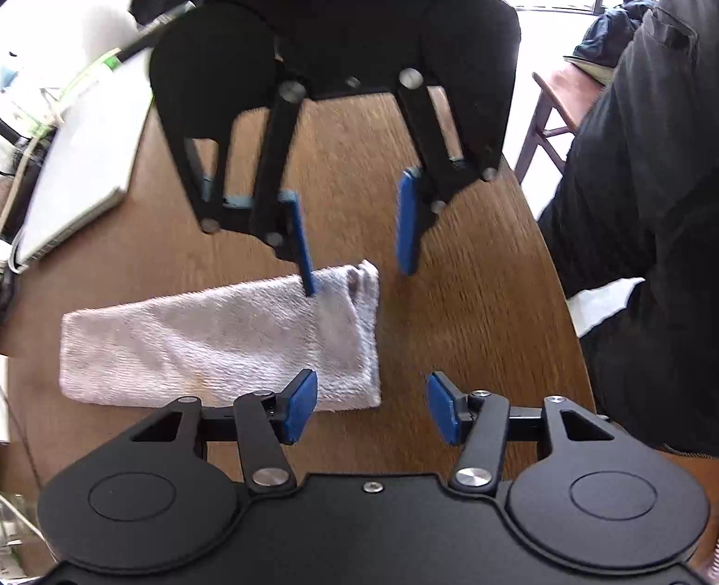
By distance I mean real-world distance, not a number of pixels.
the point at (605, 200) → the point at (523, 299) length: 184 millimetres
camera distance difference the point at (353, 129) vs the point at (427, 459): 65 millimetres
the point at (605, 200) or the point at (135, 98) in front: The point at (605, 200)
deeper object, the point at (591, 445) vs the point at (523, 299): The point at (523, 299)
